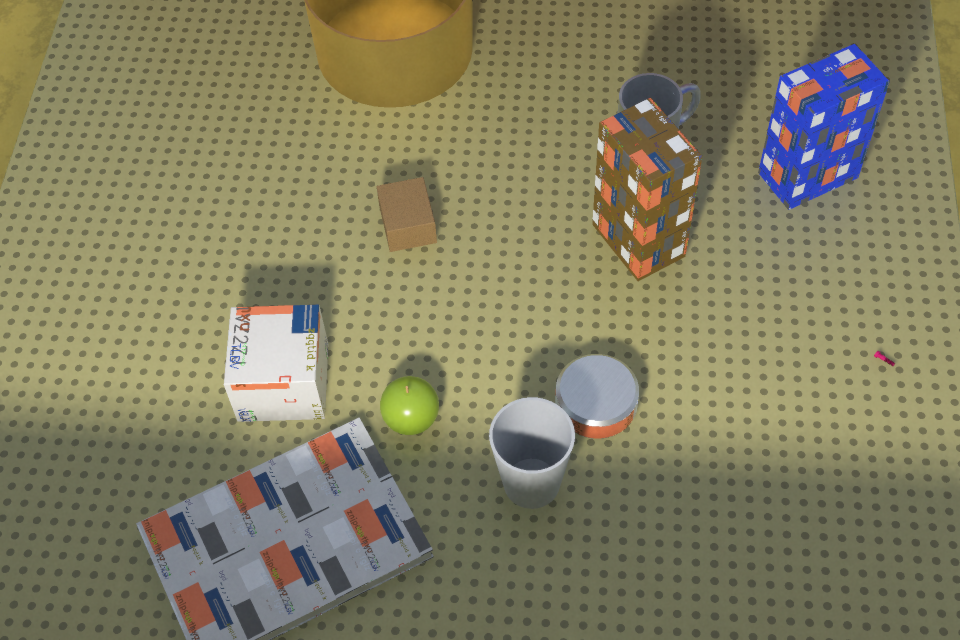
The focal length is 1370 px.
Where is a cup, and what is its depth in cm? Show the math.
Location: (531, 448)
Edges: (510, 499), (544, 399)
Size in pixels = √((544 - 510)² + (499 - 399)²) = 106 px
Real size ≈ 10.6 cm
Depth = focal length · real size / size in pixels = 1370 · 10.6 / 106 = 137.0 cm
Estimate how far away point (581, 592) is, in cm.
131.8
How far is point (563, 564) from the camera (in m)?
1.334
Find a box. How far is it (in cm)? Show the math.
Location: (821, 125)
Edges: (792, 207), (845, 48)
Size in pixels = √((845 - 792)² + (207 - 48)²) = 168 px
Real size ≈ 18.8 cm
Depth = focal length · real size / size in pixels = 1370 · 18.8 / 168 = 153.3 cm
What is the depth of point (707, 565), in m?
1.329
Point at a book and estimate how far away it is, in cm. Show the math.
Location: (285, 540)
Edges: (169, 598), (398, 489)
Size in pixels = √((398 - 169)² + (598 - 489)²) = 254 px
Real size ≈ 24.2 cm
Depth = focal length · real size / size in pixels = 1370 · 24.2 / 254 = 130.5 cm
